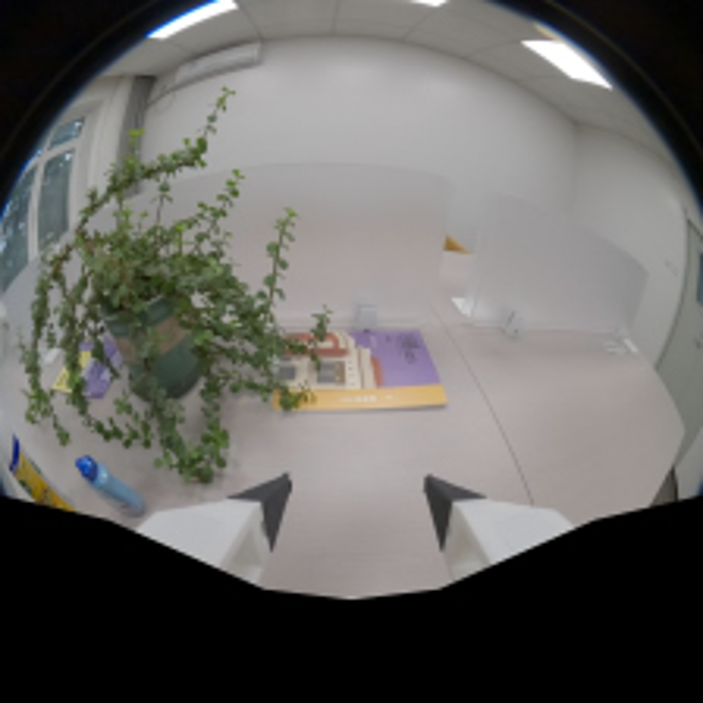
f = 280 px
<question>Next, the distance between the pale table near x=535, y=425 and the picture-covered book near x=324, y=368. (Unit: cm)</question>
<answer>36.3cm</answer>
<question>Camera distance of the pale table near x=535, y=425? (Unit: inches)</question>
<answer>14.3in</answer>
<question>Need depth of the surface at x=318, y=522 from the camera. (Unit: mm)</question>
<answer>253mm</answer>
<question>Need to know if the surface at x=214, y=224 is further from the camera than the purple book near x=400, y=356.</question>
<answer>no</answer>
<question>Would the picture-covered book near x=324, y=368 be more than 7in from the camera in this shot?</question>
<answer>yes</answer>
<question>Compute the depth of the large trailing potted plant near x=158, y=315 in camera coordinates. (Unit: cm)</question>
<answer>28.4cm</answer>
